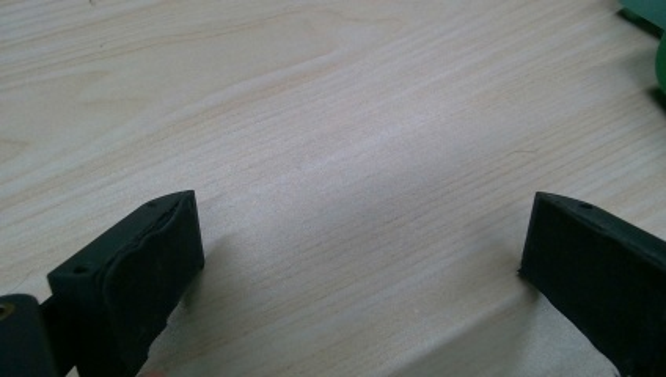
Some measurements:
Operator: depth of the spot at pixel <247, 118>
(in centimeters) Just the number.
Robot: 12.1
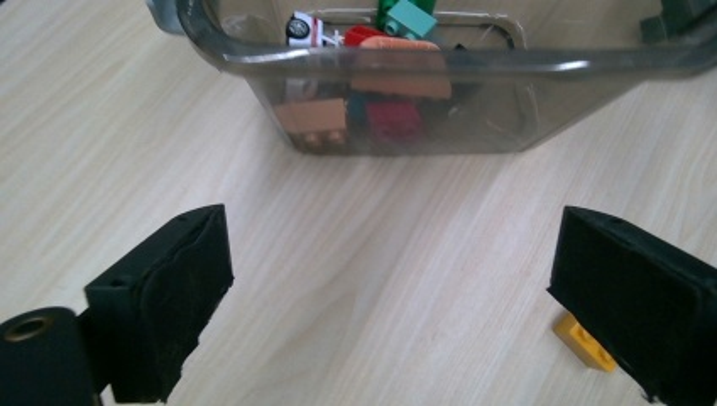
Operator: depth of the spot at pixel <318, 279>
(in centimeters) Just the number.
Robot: 24.4
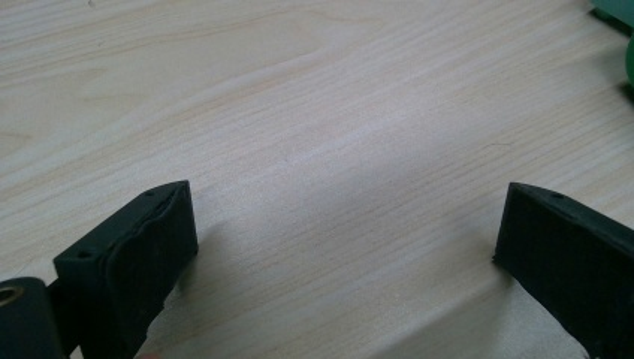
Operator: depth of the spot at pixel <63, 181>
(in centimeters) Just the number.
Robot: 10.9
